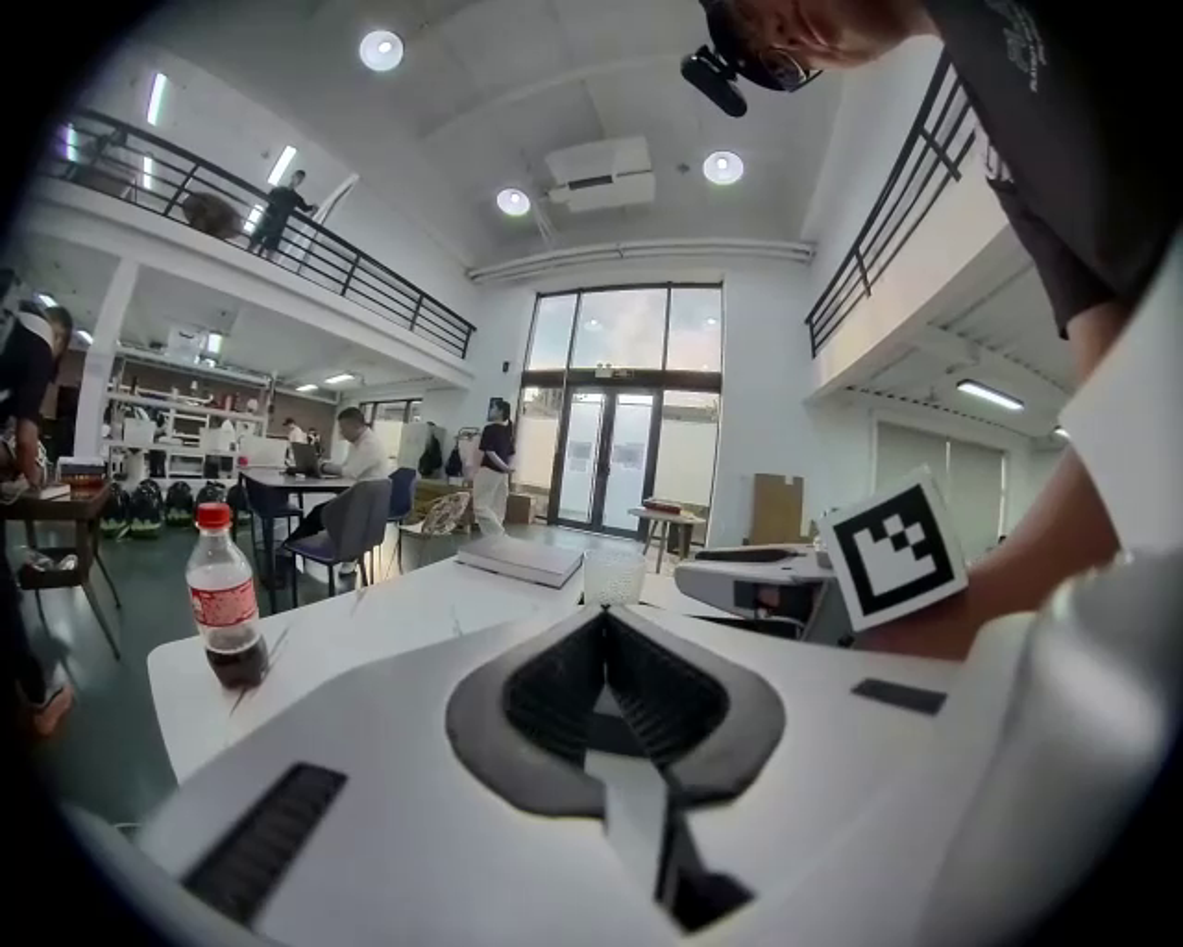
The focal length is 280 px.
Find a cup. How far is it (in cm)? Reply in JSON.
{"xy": [614, 574], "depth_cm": 31.9}
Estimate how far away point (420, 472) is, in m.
4.32
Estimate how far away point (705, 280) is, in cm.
397.3
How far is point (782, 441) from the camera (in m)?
3.37
